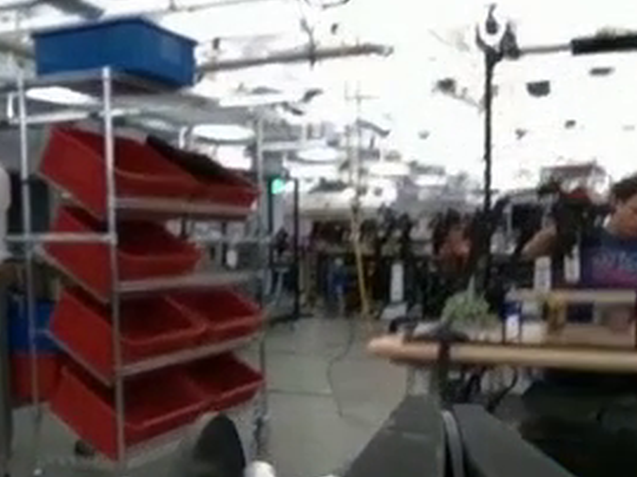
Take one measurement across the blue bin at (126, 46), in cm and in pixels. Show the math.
True span ≈ 63.1 cm
Edges: (33, 40), (195, 58)
Span in the image = √((195 − 33)² + (58 − 40)²) = 163 px
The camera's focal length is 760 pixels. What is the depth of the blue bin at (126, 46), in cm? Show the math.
Depth = focal length × true span / span in the image = 760 × 63.1 / 163 = 294.2 cm
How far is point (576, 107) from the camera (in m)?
4.925
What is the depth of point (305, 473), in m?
3.441
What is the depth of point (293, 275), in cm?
576.4
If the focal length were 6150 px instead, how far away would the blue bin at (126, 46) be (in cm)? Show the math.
Depth = focal length × true span / span in the image = 6150 × 63.1 / 163 = 2380.8 cm
